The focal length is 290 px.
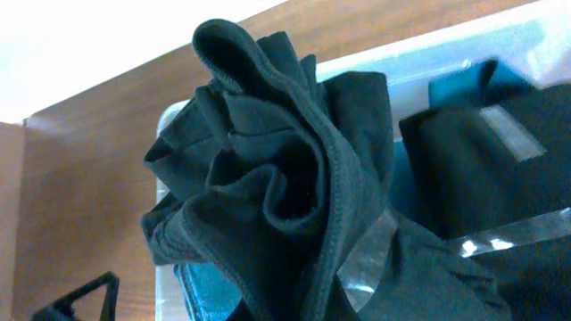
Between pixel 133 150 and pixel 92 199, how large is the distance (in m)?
0.119

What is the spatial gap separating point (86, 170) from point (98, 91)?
0.517 ft

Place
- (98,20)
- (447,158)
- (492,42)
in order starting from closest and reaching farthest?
1. (447,158)
2. (492,42)
3. (98,20)

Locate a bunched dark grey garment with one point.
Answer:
(277,178)

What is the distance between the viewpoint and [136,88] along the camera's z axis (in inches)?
20.48

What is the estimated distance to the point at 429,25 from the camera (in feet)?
1.142

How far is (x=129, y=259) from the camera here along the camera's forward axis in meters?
0.448

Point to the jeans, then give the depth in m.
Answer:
(201, 285), 0.239 m

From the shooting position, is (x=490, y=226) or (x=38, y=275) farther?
(x=38, y=275)

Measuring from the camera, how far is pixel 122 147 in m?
0.502

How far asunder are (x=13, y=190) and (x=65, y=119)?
0.185 m

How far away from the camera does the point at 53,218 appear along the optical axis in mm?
536

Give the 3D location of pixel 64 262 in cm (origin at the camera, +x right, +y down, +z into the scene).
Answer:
(-38.2, 18.1, 50.1)

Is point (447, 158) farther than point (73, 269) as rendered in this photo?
No

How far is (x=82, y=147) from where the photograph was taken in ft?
1.786

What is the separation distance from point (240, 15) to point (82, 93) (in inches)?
14.65

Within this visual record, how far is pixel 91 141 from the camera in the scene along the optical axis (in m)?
0.538

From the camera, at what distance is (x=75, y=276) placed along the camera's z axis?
0.485 m

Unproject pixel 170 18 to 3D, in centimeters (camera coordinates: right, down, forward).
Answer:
(-17.0, -21.4, 43.6)
